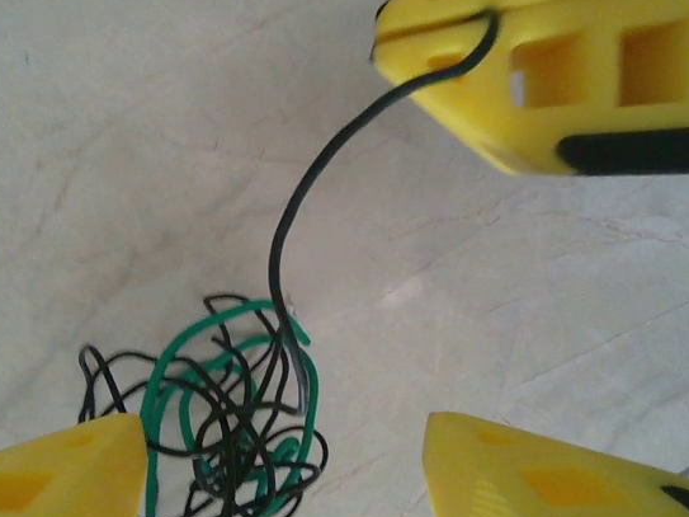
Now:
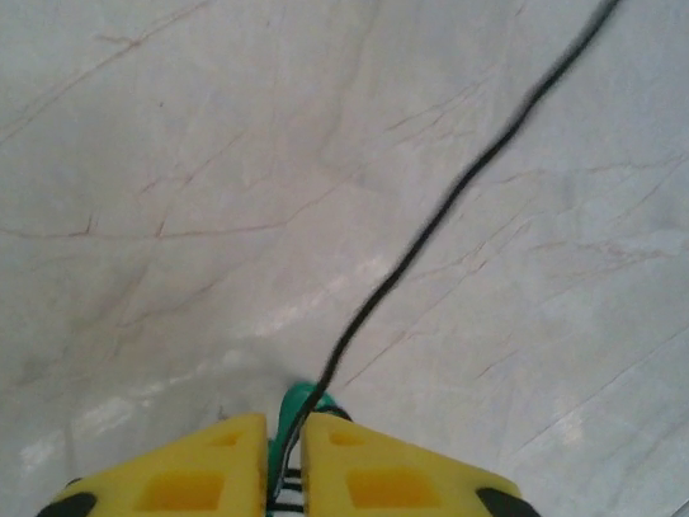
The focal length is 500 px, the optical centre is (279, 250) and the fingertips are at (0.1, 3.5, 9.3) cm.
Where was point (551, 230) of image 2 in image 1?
[556, 200]
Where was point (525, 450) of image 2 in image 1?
[526, 386]
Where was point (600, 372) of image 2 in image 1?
[598, 331]
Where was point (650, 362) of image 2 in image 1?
[644, 332]
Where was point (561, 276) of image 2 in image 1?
[564, 240]
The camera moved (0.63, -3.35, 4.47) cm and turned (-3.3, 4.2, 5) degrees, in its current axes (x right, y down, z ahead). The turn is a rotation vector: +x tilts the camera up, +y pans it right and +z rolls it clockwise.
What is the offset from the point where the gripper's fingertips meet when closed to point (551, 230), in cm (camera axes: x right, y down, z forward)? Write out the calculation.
Same point in image 1: (556, 200)
Lens distortion: small
With the camera's turn undone = (556, 200) rotated by (3.3, -4.2, -5) degrees = (506, 151)
Disparity in y = 151 - 230 = -79 px
Pixels from centre = 151 - 250 = -99 px
Depth = (focal length * move down - pixels from centre * move ahead) / disparity = (500 * (-3.35) - (-99) * 4.47) / (-79) = (-1675 - (-442.53)) / (-79) = -1232.47 / (-79) = 15.6 cm
Right of the camera = (x - centre x) * depth / focal length = (551 - 279) * 15.6 / 500 = 8.5 cm
Down from the camera = (y - centre y) * depth / focal length = (230 - 250) * 15.6 / 500 = -0.6 cm
From the fingertips = (right, down, depth) - fingertips = (8.5, -0.6, 15.6) - (0.1, 3.5, 9.3) = (8.4, -4.1, 6.3) cm
Would closing now pinch that exact spot? no
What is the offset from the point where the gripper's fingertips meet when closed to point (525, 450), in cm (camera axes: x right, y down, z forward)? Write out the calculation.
Same point in image 1: (526, 386)
Lens distortion: small
With the camera's turn undone = (526, 386) rotated by (3.3, -4.2, -5) degrees = (488, 332)
Disparity in y = 332 - 450 = -118 px
Pixels from centre = 332 - 250 = 82 px
Depth = (focal length * move down - pixels from centre * move ahead) / disparity = (500 * (-3.35) - 82 * 4.47) / (-118) = (-1675 - 366.54) / (-118) = -2041.54 / (-118) = 17.3 cm
Right of the camera = (x - centre x) * depth / focal length = (525 - 279) * 17.3 / 500 = 8.5 cm
Down from the camera = (y - centre y) * depth / focal length = (450 - 250) * 17.3 / 500 = 6.9 cm
From the fingertips = (right, down, depth) - fingertips = (8.5, 6.9, 17.3) - (0.1, 3.5, 9.3) = (8.4, 3.4, 8.0) cm
Would closing now pinch that exact spot? no
